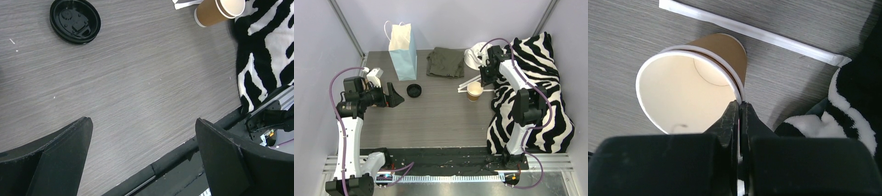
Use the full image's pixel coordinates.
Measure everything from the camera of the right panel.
Q: How far off is the zebra-striped blanket seen at (867,123) from whoever took this picture? [m] Tell me briefly.
A: Somewhere near 0.169 m.
Q: Identify whether the tan paper cup seen at (685,93) is left or right of the gripper in the image. Tell me briefly.
A: Confirmed: left.
Q: Please tell me the depth of the tan paper cup seen at (685,93) as seen from the camera. [m] Tell me briefly.
A: The tan paper cup seen at (685,93) sits about 0.187 m away.
Q: Relative to the gripper, is the zebra-striped blanket seen at (867,123) on the left?
A: no
